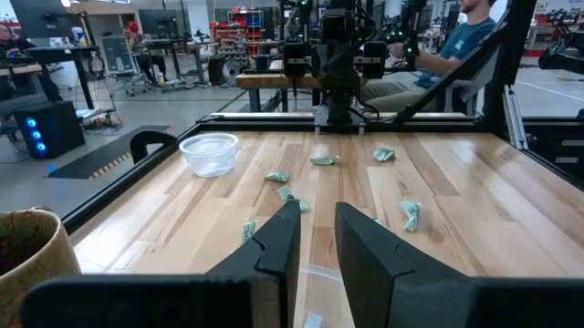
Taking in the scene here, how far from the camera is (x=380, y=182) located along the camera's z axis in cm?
49.1

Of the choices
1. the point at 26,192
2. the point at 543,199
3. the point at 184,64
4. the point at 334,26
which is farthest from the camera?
the point at 184,64

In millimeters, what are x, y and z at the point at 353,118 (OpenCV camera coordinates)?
(147, -118, 734)

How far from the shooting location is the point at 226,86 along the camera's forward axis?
16.453 ft

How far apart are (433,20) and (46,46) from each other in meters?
4.529

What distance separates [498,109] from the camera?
67.7cm

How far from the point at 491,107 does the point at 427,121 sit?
13.9 centimetres

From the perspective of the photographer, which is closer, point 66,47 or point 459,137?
point 459,137

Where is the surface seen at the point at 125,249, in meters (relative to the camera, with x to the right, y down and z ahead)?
(-0.206, 0.101, 0.358)

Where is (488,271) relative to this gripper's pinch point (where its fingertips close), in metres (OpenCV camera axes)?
(0.192, 0.091, 0.195)

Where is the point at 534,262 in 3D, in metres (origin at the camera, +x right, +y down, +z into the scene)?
(0.257, 0.103, 0.313)

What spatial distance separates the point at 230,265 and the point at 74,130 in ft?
13.003

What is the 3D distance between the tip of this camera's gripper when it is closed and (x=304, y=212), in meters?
0.313

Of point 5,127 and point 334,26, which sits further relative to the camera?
point 5,127

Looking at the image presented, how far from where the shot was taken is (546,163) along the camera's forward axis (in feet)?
1.736

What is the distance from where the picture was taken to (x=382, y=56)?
536mm

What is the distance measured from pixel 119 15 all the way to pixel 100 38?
59.5 centimetres

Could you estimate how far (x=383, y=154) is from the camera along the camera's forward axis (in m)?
0.587

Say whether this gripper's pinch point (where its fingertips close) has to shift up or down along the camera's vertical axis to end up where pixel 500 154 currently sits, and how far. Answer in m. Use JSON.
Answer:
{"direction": "up", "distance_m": 0.043}

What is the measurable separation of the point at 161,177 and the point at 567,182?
0.684 meters

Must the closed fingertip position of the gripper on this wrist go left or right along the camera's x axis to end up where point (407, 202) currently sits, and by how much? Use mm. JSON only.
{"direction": "right", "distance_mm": 153}

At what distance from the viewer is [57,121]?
3.007 meters

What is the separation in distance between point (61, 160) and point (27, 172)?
0.284m

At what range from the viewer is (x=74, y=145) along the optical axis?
3201 mm

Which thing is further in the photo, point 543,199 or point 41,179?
point 41,179

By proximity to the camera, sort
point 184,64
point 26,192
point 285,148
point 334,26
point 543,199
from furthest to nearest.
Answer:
point 184,64 > point 26,192 > point 285,148 > point 334,26 > point 543,199

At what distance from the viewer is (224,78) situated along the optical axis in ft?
15.313
